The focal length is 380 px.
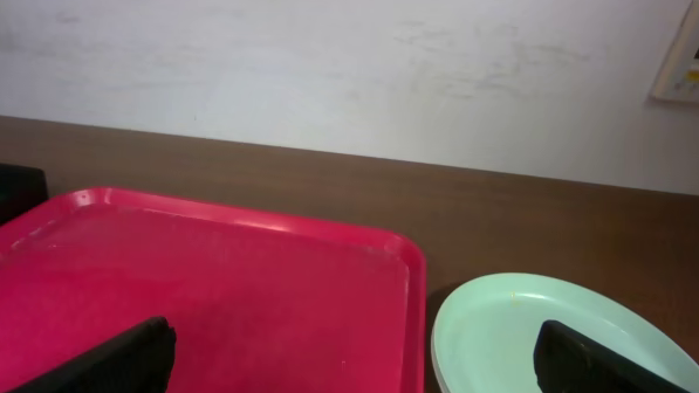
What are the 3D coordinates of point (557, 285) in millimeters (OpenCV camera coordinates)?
(191, 82, 344)

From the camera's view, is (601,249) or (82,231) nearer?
(82,231)

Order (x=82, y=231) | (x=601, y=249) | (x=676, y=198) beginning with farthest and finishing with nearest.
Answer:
(x=676, y=198) > (x=601, y=249) > (x=82, y=231)

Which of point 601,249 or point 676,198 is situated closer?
point 601,249

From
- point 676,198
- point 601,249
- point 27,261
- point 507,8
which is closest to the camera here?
point 27,261

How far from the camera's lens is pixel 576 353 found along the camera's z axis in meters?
0.077

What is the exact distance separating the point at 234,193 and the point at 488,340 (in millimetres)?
346

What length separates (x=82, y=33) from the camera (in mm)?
596

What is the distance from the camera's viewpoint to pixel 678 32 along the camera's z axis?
19.03 inches

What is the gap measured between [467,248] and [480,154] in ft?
0.753

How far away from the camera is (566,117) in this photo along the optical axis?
21.89 inches

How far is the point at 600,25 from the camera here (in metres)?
0.494

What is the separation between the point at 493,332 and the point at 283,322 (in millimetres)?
174

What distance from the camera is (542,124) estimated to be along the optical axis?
0.567 meters

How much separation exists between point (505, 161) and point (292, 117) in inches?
13.73

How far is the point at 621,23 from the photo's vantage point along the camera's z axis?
0.490m

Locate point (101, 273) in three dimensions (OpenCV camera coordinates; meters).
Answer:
(-0.229, 0.071, 0.349)

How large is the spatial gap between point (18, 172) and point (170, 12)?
0.991 feet

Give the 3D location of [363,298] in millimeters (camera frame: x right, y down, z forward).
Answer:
(13, 93, 345)

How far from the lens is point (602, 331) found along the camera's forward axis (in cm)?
32.0

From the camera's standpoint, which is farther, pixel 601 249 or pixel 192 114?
pixel 192 114

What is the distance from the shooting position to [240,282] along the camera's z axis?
1.156ft

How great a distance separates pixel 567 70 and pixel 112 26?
677 mm
